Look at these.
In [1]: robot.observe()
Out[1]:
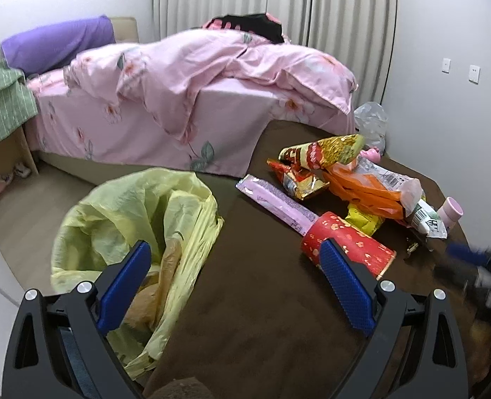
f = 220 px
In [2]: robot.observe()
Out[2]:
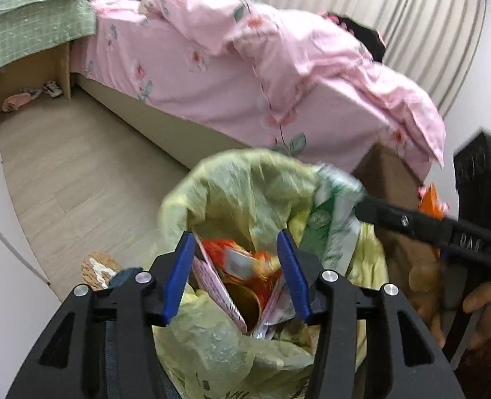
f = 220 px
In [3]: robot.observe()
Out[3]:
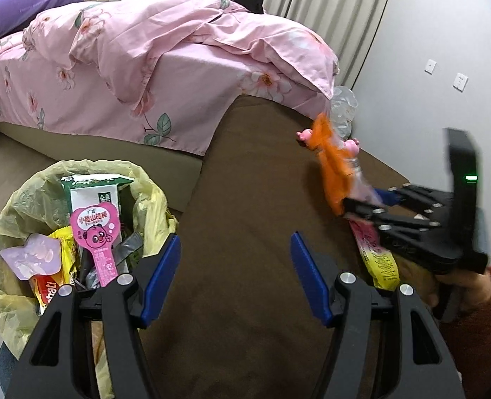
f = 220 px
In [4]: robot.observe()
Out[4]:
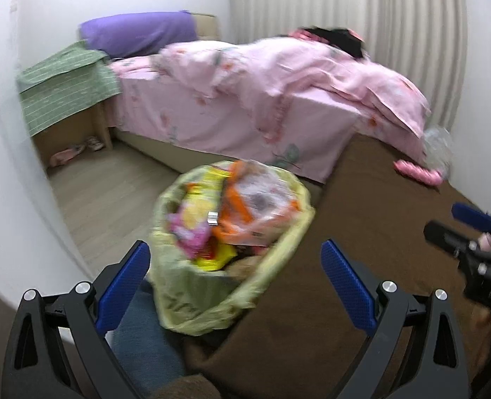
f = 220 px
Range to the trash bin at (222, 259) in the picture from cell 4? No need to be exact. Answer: About 27 cm
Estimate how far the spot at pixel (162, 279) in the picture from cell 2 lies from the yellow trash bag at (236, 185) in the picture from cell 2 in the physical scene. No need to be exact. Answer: About 15 cm
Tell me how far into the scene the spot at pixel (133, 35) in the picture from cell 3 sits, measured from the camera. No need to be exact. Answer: About 31 cm
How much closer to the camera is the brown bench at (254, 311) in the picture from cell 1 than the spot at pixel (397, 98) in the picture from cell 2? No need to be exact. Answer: 22 cm
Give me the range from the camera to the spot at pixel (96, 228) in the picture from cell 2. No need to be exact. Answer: About 59 cm
